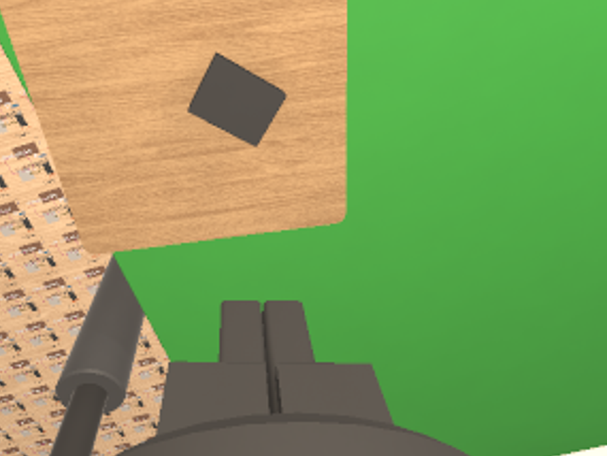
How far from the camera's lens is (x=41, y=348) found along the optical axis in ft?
5.002

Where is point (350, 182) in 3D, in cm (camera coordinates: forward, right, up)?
(42.3, 4.6, 5.2)

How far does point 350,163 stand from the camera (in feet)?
1.349

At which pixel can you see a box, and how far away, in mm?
[237,101], 323 mm

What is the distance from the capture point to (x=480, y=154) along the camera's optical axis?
1.439 feet

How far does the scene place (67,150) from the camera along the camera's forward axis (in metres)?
0.338

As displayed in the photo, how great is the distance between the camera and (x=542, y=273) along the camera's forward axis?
54.8cm

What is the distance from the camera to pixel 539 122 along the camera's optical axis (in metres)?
0.433

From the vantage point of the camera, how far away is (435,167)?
1.428ft

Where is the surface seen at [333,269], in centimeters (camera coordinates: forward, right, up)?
(48.0, 3.0, -4.7)

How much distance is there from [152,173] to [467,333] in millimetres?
470

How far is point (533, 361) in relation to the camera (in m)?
0.638
